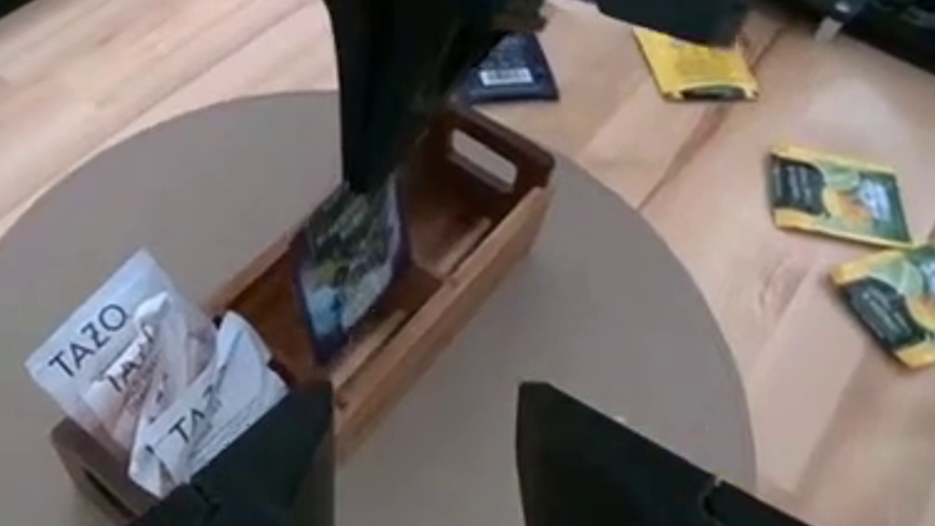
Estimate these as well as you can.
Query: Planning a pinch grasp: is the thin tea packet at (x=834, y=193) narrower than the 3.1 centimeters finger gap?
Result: Nope.
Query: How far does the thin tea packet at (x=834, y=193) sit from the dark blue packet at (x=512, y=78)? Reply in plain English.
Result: In the real scene, the dark blue packet at (x=512, y=78) and the thin tea packet at (x=834, y=193) are separated by 19.9 centimeters, point to point.
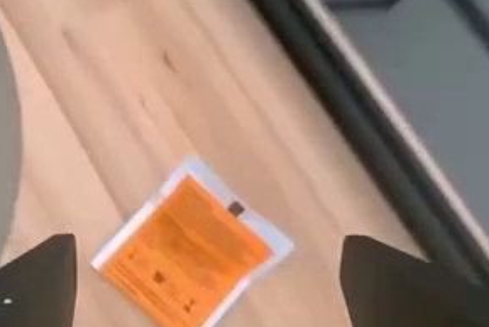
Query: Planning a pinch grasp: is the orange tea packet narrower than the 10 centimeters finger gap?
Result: Yep.
